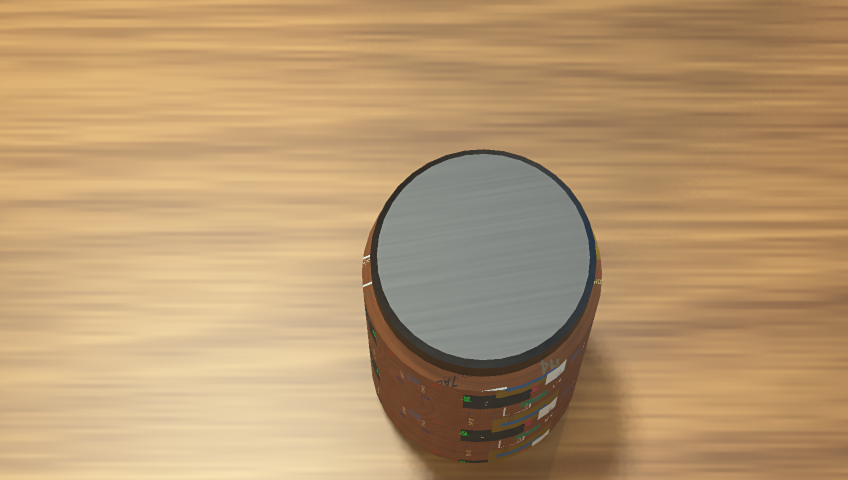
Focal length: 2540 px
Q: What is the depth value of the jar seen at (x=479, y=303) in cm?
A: 70.5
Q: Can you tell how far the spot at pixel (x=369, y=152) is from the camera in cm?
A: 86.8
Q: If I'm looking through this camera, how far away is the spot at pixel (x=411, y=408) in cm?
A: 78.0
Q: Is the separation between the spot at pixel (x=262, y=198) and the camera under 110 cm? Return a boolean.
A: True
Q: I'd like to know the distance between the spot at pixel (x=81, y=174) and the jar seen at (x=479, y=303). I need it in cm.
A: 21.2
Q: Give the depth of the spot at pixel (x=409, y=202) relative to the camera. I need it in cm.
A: 71.2
